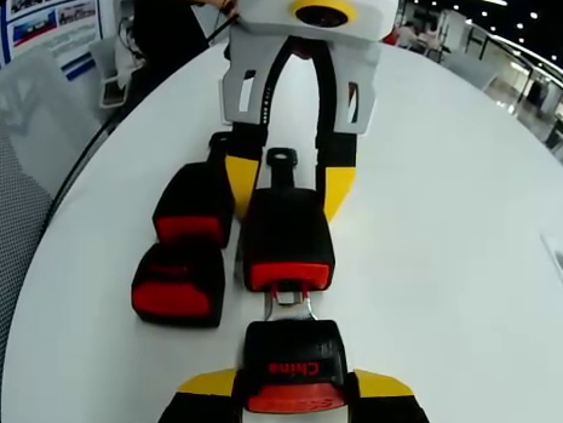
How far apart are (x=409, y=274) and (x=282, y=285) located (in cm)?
9.7

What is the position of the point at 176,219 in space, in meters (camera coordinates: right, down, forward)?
(-0.066, 0.004, 0.152)

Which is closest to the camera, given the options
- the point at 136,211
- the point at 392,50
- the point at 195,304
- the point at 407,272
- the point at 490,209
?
the point at 195,304

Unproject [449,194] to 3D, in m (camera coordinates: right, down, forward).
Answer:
(0.183, -0.025, 0.238)

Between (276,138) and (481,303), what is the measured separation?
0.847ft

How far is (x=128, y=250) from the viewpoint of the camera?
0.170 m

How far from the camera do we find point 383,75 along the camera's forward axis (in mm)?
554

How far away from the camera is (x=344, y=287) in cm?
15.9

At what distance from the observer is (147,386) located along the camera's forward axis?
0.107 m

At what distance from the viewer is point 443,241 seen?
19.1cm

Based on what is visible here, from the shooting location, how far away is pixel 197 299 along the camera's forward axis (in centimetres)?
12.4

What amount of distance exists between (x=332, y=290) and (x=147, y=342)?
0.123 m

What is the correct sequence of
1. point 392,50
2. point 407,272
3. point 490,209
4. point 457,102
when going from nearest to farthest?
point 407,272 → point 490,209 → point 457,102 → point 392,50

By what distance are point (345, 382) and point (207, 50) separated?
0.869m

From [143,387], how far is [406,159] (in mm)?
326

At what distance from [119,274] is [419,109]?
1.687ft

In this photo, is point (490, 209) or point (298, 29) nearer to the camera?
point (298, 29)

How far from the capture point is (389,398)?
2.64 inches

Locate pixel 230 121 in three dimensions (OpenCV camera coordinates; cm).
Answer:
(-3.2, -5.8, 15.6)

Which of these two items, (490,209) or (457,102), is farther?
(457,102)

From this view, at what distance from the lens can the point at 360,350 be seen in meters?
0.130

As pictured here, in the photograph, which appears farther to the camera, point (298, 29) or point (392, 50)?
point (392, 50)

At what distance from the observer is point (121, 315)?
135 millimetres
